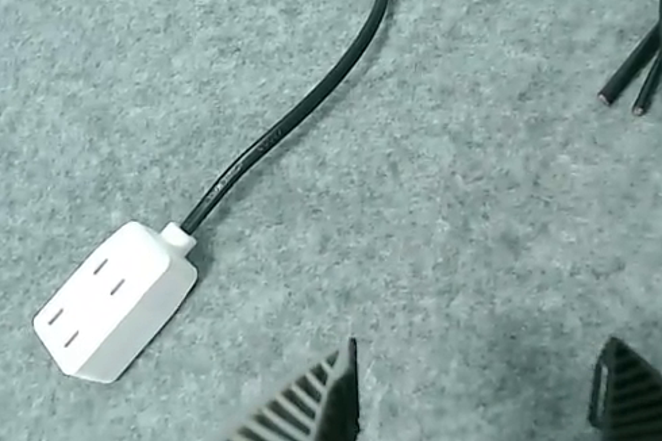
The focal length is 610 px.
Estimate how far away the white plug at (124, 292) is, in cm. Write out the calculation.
Physical size ≈ 5.7 cm
Endpoints: (58, 367), (180, 230)
Apparent size = √((180 - 58)² + (367 - 230)²) = 183 px
Depth = focal length × physical size / apparent size = 610 × 5.7 / 183 = 19.0 cm
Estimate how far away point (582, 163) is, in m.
0.180
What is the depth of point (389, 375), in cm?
17.5
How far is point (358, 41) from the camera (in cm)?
21.5
